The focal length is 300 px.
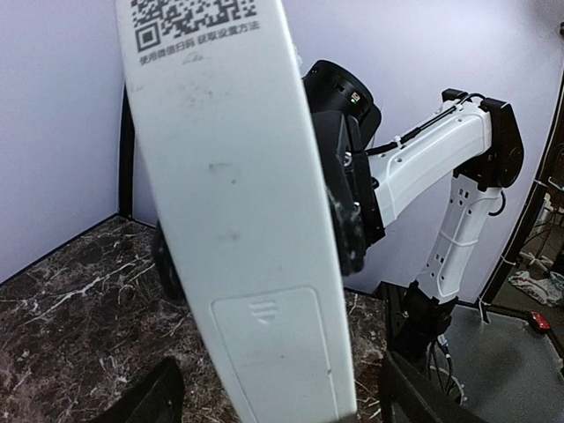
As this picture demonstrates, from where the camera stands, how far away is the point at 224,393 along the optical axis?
364 millimetres

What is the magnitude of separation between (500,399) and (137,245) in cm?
82.3

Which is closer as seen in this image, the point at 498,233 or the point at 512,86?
the point at 512,86

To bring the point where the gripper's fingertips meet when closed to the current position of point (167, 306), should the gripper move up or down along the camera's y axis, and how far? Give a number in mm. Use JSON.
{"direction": "down", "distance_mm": 111}

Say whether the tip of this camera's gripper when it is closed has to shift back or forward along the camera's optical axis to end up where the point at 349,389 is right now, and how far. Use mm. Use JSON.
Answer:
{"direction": "back", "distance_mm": 23}

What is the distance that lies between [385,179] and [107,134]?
0.683 m

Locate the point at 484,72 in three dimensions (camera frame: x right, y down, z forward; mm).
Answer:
(439, -293, 481)

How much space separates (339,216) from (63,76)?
0.665 m

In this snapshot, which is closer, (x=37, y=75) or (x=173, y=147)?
(x=173, y=147)

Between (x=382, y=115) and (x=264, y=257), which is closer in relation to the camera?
(x=264, y=257)

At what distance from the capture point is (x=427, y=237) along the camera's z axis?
25.51 inches

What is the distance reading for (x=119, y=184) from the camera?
772 millimetres

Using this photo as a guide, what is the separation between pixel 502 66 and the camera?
462 mm

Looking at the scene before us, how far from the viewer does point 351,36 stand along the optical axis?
0.532m

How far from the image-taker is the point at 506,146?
0.275 meters

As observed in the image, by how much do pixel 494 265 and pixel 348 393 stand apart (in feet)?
2.494

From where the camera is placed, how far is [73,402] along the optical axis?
0.918 feet

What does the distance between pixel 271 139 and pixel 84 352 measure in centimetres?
47.0

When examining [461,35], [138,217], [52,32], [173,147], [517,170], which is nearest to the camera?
[173,147]

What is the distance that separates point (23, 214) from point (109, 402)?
0.416m

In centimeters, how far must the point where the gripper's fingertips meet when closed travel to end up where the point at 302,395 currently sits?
2.4

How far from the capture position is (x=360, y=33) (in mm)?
525

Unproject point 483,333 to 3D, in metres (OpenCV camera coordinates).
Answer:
(0.486, 0.281, 0.549)

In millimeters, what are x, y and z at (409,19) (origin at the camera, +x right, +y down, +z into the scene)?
(273, -391, 486)

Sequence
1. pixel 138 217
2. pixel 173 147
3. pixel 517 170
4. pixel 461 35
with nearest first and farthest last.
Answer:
pixel 173 147 → pixel 517 170 → pixel 461 35 → pixel 138 217

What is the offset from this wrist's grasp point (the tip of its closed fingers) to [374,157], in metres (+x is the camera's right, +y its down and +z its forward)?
(0.094, -0.108, 0.187)

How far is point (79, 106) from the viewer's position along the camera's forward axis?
54.8cm
